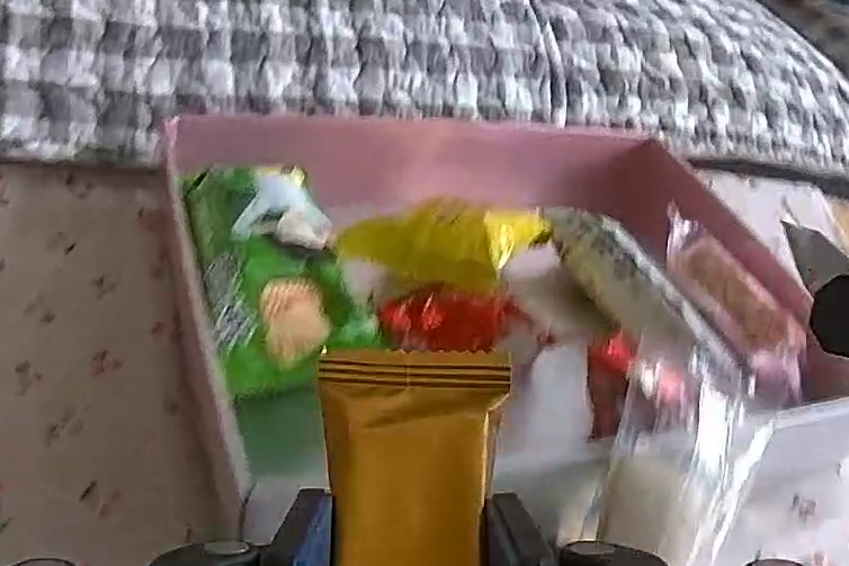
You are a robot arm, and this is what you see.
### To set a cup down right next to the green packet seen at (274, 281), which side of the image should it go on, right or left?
left

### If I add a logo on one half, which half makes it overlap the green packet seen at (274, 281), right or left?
left

